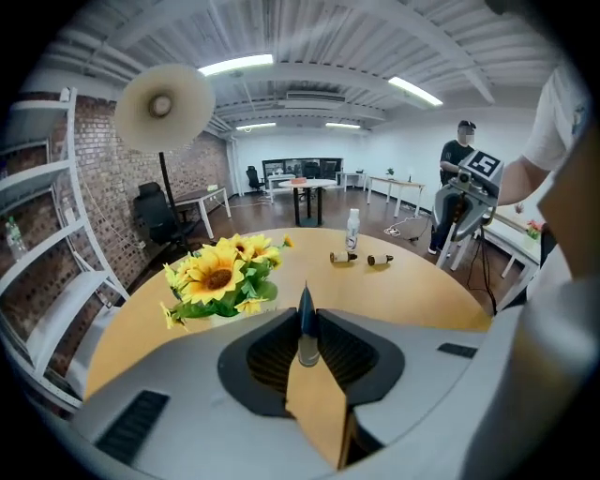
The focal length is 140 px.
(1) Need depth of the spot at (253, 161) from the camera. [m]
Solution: Somewhere near 5.137 m.
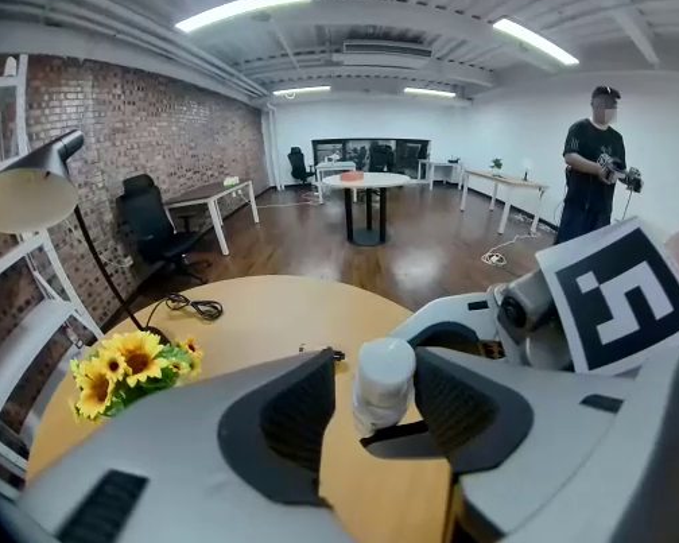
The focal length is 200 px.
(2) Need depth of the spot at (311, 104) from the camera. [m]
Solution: Somewhere near 4.377 m.
